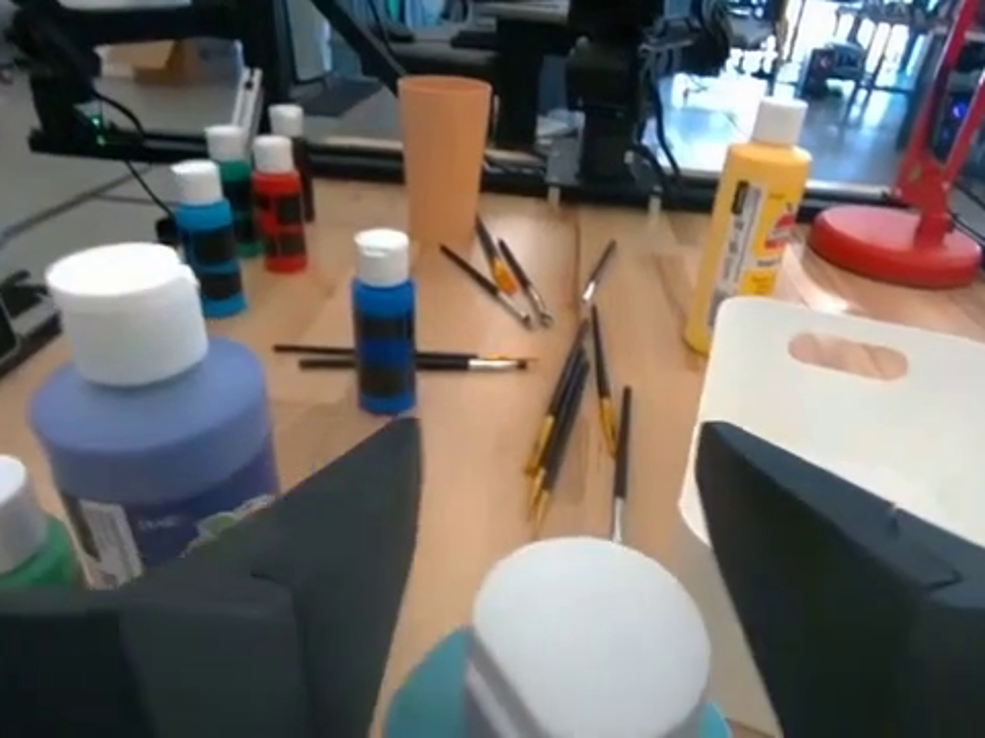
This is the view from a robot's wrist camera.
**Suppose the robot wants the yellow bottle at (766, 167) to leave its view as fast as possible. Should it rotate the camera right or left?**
left

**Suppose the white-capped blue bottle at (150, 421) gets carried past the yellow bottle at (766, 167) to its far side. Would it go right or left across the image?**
right

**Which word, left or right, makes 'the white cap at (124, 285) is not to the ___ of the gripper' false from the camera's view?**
left

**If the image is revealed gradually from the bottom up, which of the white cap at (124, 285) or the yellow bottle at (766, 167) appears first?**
the white cap

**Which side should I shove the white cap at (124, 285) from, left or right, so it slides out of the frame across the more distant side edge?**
left

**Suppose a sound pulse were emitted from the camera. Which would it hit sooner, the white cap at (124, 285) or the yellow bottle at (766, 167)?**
the white cap

